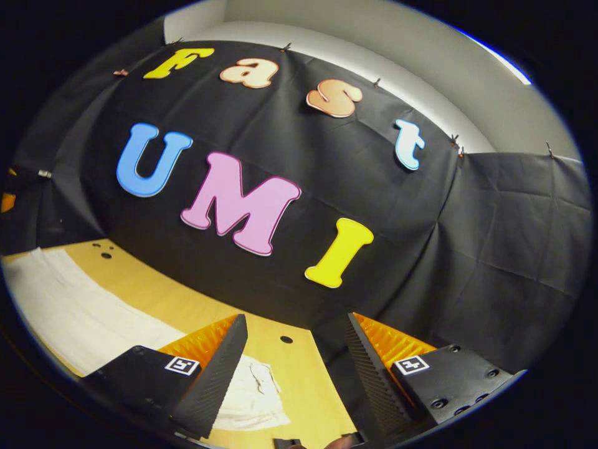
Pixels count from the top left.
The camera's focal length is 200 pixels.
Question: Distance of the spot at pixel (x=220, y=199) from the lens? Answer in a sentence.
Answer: From the lens, the spot at pixel (x=220, y=199) is about 63.1 cm away.

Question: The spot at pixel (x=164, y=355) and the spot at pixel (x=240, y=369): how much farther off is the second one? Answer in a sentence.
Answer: The depth of the spot at pixel (x=240, y=369) exceeds that of the spot at pixel (x=164, y=355) by 31.4 cm.

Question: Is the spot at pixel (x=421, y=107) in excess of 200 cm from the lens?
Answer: no

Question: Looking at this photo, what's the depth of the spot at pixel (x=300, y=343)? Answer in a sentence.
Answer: From where the picture was taken, the spot at pixel (x=300, y=343) is about 66.6 cm away.

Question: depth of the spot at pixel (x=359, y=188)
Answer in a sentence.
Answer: Along the camera's viewing axis, the spot at pixel (x=359, y=188) is 70.8 cm out.

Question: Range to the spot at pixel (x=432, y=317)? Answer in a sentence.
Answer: The spot at pixel (x=432, y=317) appears at a camera distance of 64.3 cm.

